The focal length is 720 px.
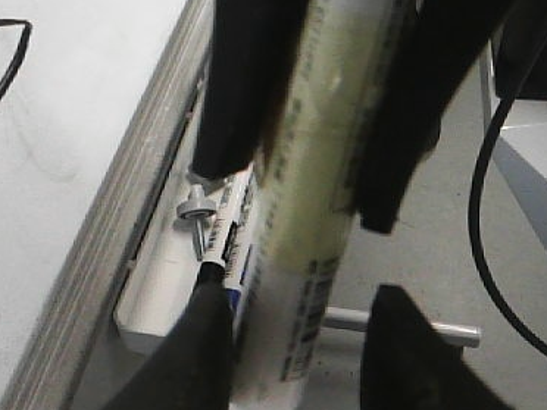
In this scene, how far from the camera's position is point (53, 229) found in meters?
0.25

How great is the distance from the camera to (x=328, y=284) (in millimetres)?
122

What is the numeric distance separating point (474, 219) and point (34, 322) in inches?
10.00

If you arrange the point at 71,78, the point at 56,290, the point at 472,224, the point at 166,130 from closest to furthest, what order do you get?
the point at 56,290 < the point at 71,78 < the point at 166,130 < the point at 472,224

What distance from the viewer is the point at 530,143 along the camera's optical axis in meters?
0.42

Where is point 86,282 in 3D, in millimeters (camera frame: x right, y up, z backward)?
(-63, -26, -252)

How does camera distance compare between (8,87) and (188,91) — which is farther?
(188,91)

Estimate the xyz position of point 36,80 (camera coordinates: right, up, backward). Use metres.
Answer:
(-0.087, 0.046, -0.265)

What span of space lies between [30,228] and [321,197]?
161mm

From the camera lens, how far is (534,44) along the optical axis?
335 mm

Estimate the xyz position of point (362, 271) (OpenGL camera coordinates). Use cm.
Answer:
(15.7, -11.6, -129.0)

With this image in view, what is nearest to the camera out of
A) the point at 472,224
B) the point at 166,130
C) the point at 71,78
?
the point at 71,78

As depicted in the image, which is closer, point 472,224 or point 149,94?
point 149,94

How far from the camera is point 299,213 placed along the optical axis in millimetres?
114

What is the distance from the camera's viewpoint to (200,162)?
121 mm

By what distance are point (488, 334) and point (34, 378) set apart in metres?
1.09

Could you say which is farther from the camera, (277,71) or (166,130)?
(166,130)

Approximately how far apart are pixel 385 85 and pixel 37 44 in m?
0.20

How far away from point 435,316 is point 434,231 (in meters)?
0.17

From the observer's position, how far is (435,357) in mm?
91

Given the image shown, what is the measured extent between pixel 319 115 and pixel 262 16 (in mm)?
17

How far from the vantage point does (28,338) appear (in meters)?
0.23

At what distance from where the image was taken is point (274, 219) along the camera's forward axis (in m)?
0.12
